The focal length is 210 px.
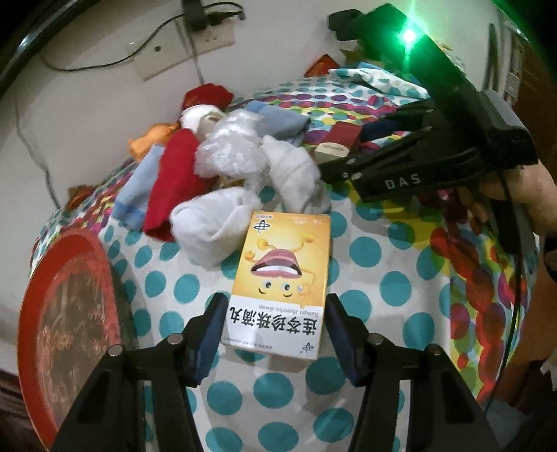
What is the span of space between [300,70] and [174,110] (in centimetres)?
26.4

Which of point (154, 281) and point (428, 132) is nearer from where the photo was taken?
point (428, 132)

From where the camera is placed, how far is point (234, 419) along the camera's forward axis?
9.8cm

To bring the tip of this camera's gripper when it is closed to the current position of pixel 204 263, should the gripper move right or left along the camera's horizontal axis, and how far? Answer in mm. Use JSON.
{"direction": "left", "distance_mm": 50}

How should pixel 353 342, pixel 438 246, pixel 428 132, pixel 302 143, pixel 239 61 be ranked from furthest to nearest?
pixel 239 61 > pixel 302 143 > pixel 438 246 > pixel 428 132 > pixel 353 342

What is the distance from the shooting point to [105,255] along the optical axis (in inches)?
5.46

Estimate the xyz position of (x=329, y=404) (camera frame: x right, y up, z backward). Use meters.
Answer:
(0.032, -0.098, -0.096)

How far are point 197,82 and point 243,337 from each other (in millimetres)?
387

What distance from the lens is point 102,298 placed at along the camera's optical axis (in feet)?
0.528

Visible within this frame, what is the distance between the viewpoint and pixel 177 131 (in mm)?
166

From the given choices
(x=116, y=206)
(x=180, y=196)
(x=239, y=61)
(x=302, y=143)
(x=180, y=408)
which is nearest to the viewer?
(x=180, y=408)

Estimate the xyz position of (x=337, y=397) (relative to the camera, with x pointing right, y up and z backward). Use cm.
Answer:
(3.7, -9.3, -9.7)

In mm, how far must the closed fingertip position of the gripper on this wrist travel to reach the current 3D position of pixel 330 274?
41

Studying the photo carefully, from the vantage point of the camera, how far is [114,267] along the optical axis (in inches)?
6.95

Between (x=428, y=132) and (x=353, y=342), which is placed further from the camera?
(x=428, y=132)

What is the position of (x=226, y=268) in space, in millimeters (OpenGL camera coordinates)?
(-36, -22, -157)

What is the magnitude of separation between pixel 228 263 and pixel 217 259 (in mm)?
16

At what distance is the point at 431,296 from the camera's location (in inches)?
4.22

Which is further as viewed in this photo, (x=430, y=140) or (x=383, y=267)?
(x=383, y=267)

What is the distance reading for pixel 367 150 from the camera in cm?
19.9

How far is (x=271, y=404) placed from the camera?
0.101 meters

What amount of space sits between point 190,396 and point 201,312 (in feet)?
0.210

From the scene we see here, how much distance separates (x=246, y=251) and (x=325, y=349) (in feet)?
0.252

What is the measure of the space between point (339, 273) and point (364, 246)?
1.11 inches

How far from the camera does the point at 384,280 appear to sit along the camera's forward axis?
0.426ft

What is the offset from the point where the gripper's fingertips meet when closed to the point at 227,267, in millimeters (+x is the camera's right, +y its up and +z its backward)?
(-36, 14, -26)

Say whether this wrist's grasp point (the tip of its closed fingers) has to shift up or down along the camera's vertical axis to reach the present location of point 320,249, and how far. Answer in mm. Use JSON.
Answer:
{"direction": "up", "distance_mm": 29}
